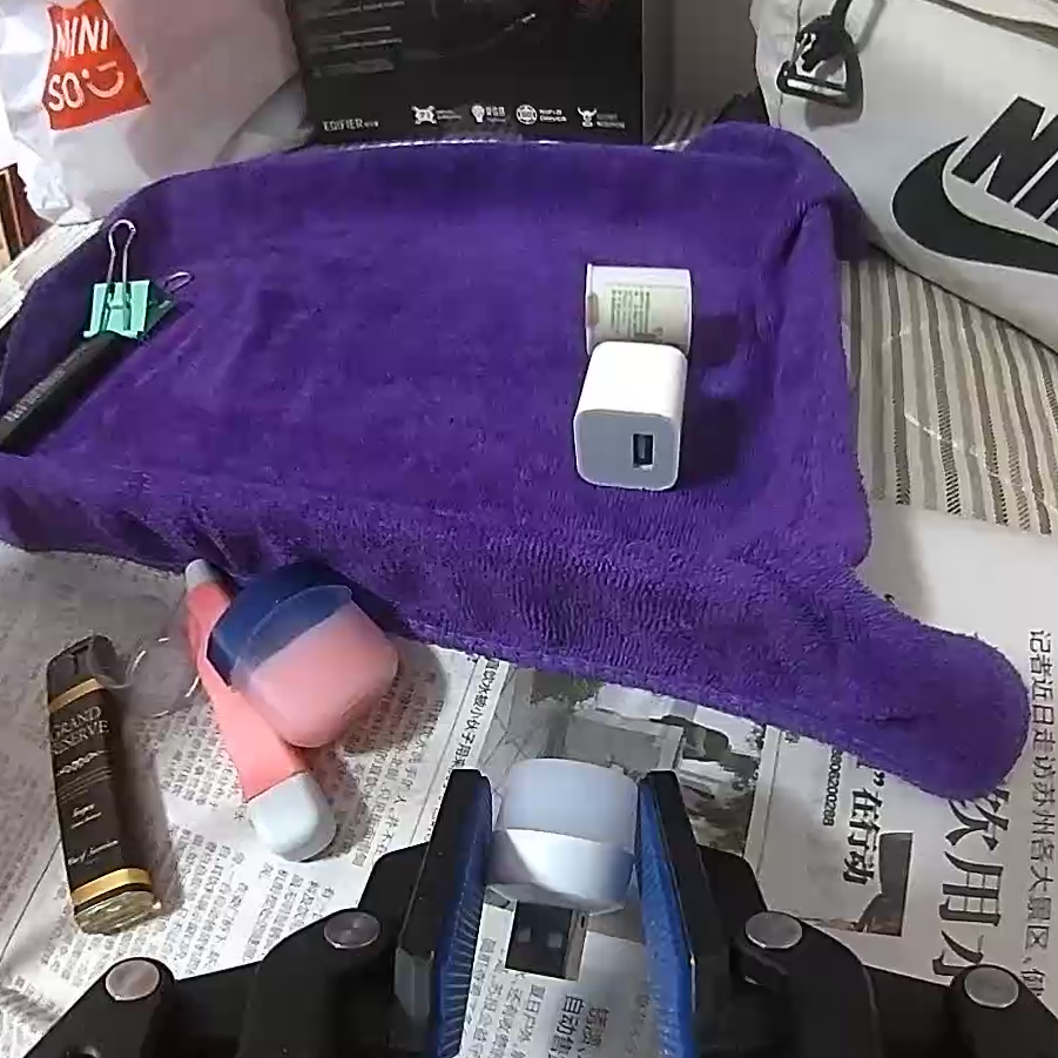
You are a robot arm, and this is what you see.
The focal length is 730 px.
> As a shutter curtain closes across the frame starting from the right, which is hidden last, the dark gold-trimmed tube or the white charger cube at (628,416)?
the dark gold-trimmed tube
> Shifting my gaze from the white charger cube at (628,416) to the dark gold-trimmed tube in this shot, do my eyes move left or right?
left
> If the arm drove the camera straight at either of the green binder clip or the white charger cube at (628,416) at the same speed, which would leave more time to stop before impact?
the green binder clip
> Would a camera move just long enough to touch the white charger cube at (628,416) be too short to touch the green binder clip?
yes
